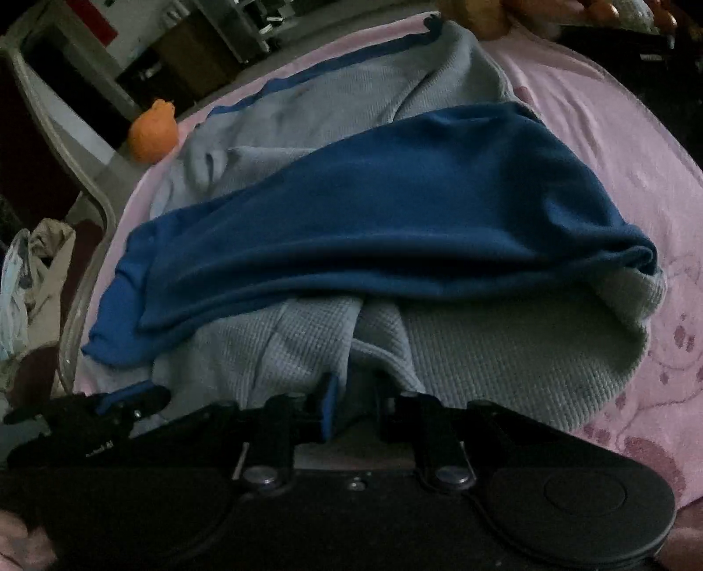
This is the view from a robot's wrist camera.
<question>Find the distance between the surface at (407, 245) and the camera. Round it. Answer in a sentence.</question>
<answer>It's roughly 0.16 m from the lens.</answer>
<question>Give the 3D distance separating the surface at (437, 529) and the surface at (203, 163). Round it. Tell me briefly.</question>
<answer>approx 0.43 m</answer>
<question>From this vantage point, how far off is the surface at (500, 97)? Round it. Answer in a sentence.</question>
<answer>Its depth is about 0.21 m.</answer>
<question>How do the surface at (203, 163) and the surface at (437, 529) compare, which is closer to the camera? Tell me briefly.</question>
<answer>The surface at (437, 529).</answer>
